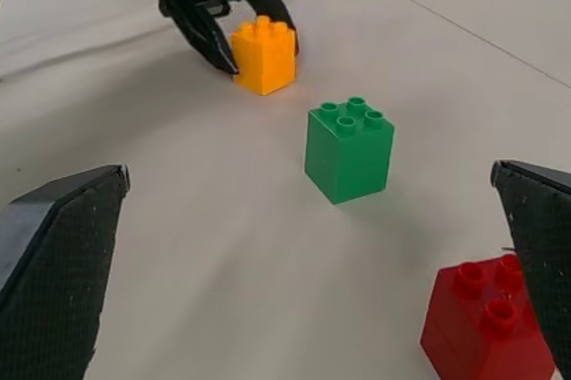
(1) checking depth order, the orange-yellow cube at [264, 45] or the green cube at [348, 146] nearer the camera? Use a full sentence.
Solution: Of the orange-yellow cube at [264, 45] and the green cube at [348, 146], the lower depth value goes to the green cube.
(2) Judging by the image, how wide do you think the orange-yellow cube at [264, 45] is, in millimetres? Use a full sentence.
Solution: The true width of the orange-yellow cube at [264, 45] is 41 mm.
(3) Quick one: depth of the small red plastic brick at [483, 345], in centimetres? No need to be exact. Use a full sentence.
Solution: From the viewpoint of this photo, the small red plastic brick at [483, 345] is 16 cm away.
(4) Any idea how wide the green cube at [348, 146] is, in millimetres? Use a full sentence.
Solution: The span of the green cube at [348, 146] from edge to edge is 42 mm.
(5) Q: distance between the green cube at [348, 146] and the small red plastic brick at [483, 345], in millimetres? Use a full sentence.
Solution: A string stretched from the green cube at [348, 146] to the small red plastic brick at [483, 345] would measure 117 mm.
